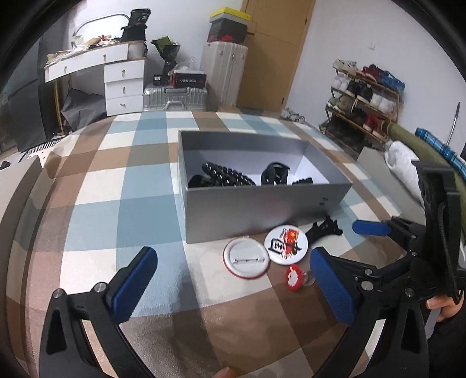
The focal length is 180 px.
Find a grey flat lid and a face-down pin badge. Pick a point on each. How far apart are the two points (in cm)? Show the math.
Grey flat lid: at (379, 174), depth ≈ 35.7 cm
Face-down pin badge: at (246, 262), depth ≈ 14.9 cm
Offset in the image plane ≈ 39.4 cm
Depth offset = 35.7 - 14.9 = 20.8 cm
Straight-line distance = √(offset in the image plane² + depth offset²) = √(39.4² + 20.8²) = 44.6 cm
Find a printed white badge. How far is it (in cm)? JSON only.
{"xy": [286, 245], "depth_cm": 16.0}
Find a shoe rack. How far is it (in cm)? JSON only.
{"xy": [364, 102], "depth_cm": 95.1}
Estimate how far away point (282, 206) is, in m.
0.155
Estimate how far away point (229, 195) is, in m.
0.124
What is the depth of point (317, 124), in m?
1.755
